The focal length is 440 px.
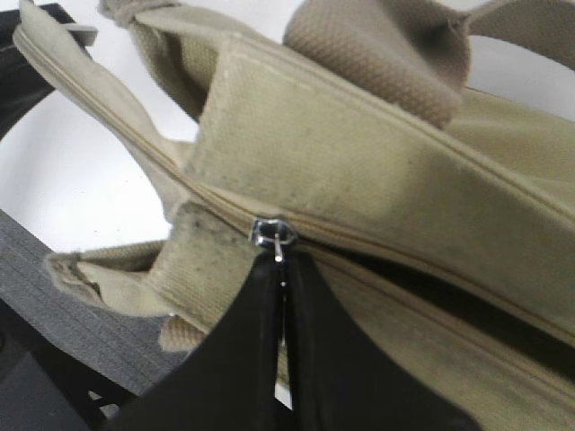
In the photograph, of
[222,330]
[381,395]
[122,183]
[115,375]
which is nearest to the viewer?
[381,395]

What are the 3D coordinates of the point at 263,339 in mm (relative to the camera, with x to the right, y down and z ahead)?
(-5, 25, 79)

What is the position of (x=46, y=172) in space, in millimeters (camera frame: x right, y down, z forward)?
(-234, -25, 428)

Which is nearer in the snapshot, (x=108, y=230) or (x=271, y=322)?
(x=271, y=322)

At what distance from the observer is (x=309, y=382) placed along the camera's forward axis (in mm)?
67

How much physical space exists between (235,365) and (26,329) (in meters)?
0.475

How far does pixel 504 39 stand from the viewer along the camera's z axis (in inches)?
9.86

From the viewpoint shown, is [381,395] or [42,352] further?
[42,352]

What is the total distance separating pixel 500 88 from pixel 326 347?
0.771 ft

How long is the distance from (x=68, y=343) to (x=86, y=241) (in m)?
1.271

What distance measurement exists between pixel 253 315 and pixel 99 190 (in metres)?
0.360

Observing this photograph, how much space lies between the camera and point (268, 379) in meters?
0.068

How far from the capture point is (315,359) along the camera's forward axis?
7.3cm

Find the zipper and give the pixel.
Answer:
[377, 248]

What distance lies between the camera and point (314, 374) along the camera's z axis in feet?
0.223

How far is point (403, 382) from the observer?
0.066m

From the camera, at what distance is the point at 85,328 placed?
1.444 meters

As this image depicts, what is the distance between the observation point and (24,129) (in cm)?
42.6
